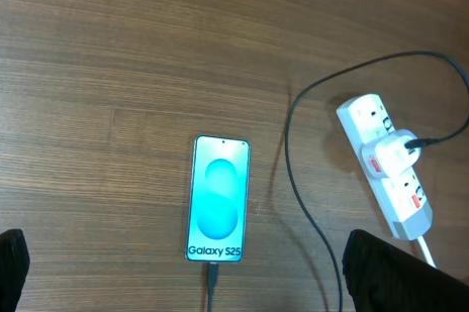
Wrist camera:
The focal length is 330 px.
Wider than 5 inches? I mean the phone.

no

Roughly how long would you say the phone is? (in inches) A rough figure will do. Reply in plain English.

Along its longest axis, the phone measures 6 inches.

